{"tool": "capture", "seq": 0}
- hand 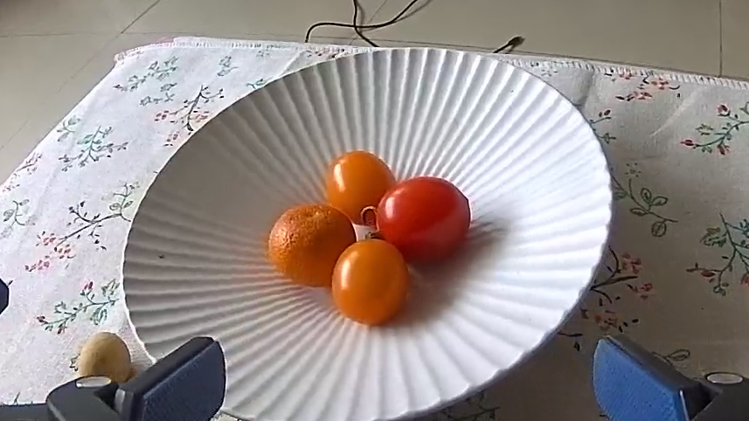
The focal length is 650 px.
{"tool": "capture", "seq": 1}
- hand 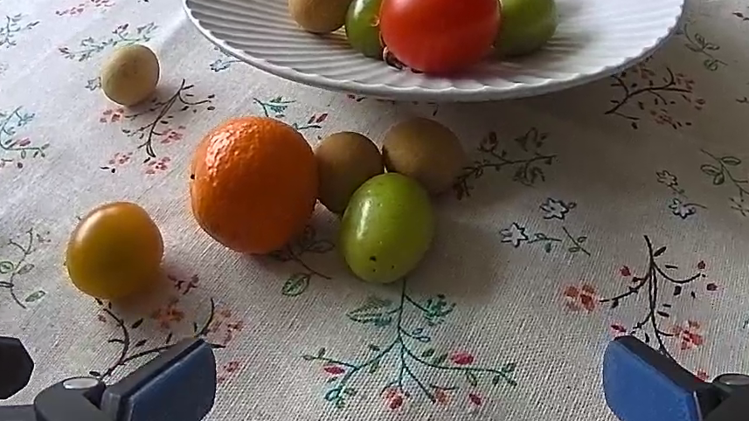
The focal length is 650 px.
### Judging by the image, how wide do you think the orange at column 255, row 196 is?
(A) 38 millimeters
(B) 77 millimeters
(A) 38 millimeters

